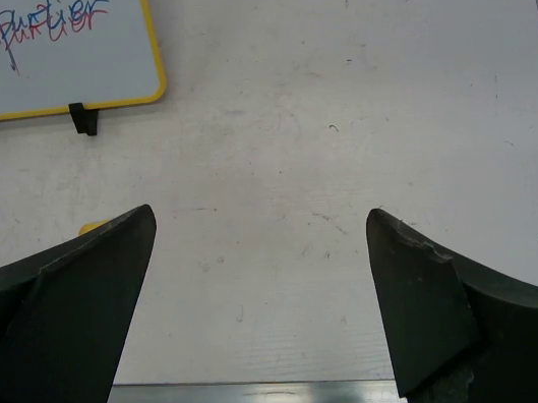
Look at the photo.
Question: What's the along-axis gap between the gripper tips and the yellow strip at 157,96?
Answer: Moving straight along its axis, the tool tip reaches the level of the yellow strip at 157,96 after 22.6 centimeters.

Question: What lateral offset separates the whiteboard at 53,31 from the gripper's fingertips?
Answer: Laterally, the whiteboard lies away from the gripper tips by 20.5 centimeters to the left.

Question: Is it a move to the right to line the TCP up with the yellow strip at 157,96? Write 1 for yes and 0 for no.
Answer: 0

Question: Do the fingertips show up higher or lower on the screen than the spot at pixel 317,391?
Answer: The fingertips are higher in the photo.

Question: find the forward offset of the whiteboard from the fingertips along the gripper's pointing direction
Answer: The approach-axis offset between the TCP and the whiteboard is 25.5 centimeters.

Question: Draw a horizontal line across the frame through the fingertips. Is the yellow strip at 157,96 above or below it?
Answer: In the frame, the yellow strip at 157,96 is above the fingertips.

